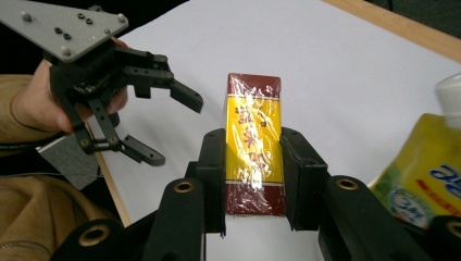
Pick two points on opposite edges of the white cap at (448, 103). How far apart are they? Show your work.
Real size ≈ 2.2 cm
Edges: (448, 77), (448, 125)
Size in the image = 125 - 77 = 48 px
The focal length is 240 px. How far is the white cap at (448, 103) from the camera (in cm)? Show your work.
Depth = focal length · real size / size in the image = 240 · 2.2 / 48 = 11.0 cm
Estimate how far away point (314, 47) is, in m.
0.41
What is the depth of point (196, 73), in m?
0.43
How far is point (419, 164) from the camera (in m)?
0.15
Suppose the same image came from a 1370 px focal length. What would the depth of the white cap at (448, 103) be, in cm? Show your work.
Depth = focal length · real size / size in the image = 1370 · 2.2 / 48 = 62.8 cm
